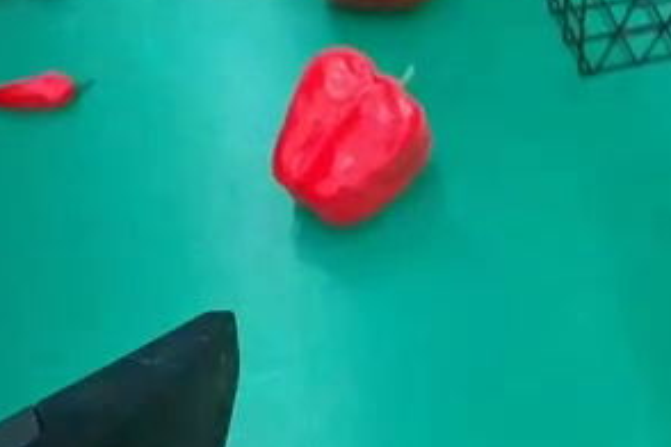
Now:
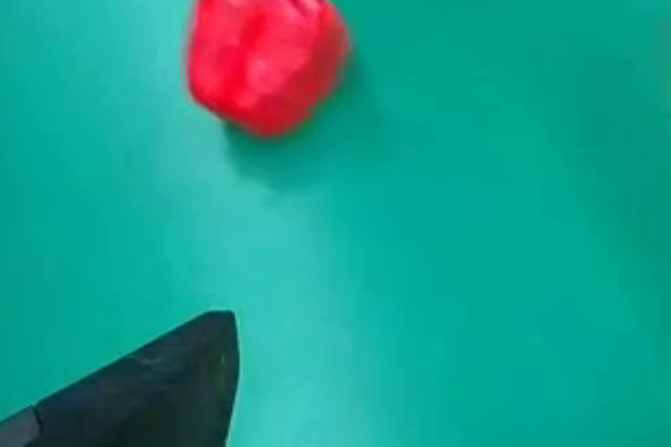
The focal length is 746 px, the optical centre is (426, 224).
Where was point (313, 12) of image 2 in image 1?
[405, 116]
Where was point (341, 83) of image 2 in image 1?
[415, 186]
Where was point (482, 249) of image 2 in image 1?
[527, 376]
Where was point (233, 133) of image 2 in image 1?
[305, 217]
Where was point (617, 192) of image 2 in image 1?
[668, 344]
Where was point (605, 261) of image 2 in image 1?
[647, 411]
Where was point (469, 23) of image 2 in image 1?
[546, 152]
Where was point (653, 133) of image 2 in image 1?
out of view
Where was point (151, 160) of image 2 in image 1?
[220, 227]
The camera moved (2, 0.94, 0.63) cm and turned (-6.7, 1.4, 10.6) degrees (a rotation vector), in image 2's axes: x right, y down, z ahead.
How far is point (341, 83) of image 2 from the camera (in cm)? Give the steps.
In image 1: (415, 186)
Lens distortion: small
Without the rotation = (415, 186) rotated by (6.7, -1.4, -10.6) degrees = (382, 102)
Parallax in x = 382 − 341 = 41 px
Pixels from centre = 382 − 426 = -44 px
Depth = (focal length × move right − pixels from centre × move ahead) / parallax = (746 × 2 − (-44) × 0.63) / 41 = (1492 − (-27.72)) / 41 = 1519.72 / 41 = 37.1 cm
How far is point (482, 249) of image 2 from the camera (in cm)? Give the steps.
In image 1: (527, 376)
Lens distortion: small
Without the rotation = (527, 376) rotated by (6.7, -1.4, -10.6) degrees = (525, 268)
Parallax in x = 525 − 482 = 43 px
Pixels from centre = 525 − 426 = 99 px
Depth = (focal length × move right − pixels from centre × move ahead) / parallax = (746 × 2 − 99 × 0.63) / 43 = (1492 − 62.37) / 43 = 1429.63 / 43 = 33.2 cm
